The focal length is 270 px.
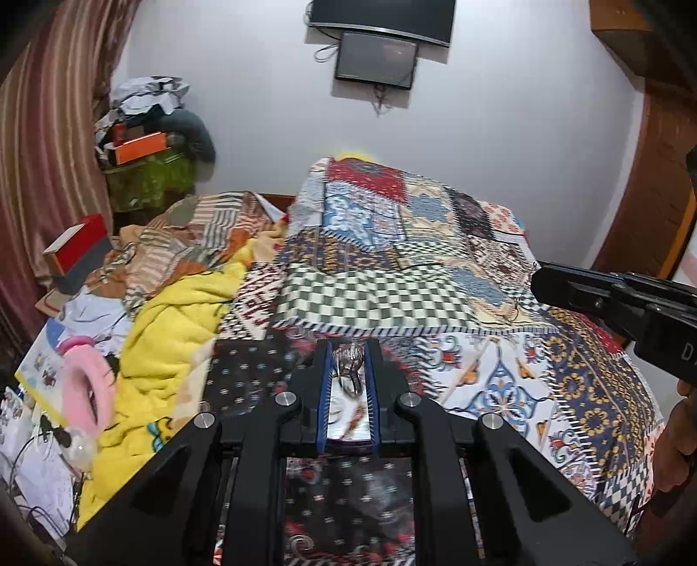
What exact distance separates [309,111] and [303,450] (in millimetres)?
1537

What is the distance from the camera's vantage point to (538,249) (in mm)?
1693

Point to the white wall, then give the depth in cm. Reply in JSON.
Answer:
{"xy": [502, 130], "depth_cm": 120.9}

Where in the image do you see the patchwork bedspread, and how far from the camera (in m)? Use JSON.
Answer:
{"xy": [435, 278], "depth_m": 0.400}

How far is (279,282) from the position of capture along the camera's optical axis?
37.8cm

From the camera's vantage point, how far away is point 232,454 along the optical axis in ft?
0.20

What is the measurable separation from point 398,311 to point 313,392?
0.849ft

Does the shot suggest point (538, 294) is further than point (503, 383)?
No

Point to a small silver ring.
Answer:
(349,361)

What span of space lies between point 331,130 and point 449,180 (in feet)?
2.46

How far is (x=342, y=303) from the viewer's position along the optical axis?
0.34 metres

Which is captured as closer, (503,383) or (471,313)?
(503,383)

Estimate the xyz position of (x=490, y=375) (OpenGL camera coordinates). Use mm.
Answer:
(169, -114, -276)

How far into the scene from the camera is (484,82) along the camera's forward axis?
3.431ft

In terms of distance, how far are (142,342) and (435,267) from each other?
0.51 metres

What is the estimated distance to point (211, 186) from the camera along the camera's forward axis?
1.50 metres

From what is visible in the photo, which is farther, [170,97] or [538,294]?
[170,97]

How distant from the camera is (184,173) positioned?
1.27 m

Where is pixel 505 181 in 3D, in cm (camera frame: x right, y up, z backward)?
(99.5, 63.3, -140.9)

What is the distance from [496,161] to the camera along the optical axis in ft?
4.39
